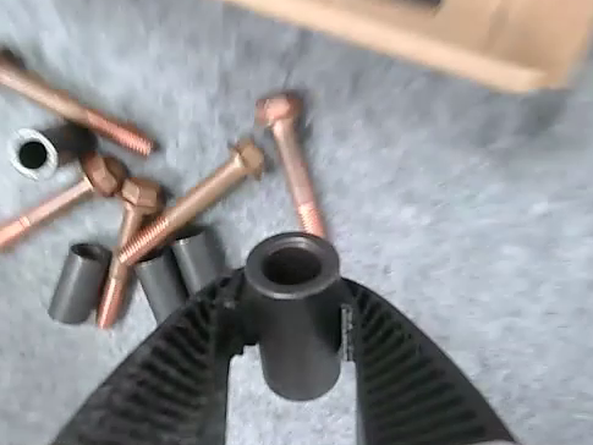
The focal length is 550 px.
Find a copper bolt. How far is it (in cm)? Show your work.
Position in the image: (247, 159)
Endpoints: (118, 253), (261, 151)
Size in the image = √((261 - 118)² + (253 - 151)²) = 176 px
Actual size ≈ 7.5 cm
Depth = focal length · actual size / size in the image = 550 · 7.5 / 176 = 23.4 cm
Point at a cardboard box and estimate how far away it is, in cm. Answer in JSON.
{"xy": [505, 11], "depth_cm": 20.9}
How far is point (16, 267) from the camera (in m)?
0.250
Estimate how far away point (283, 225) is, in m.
0.240
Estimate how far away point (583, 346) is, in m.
0.258
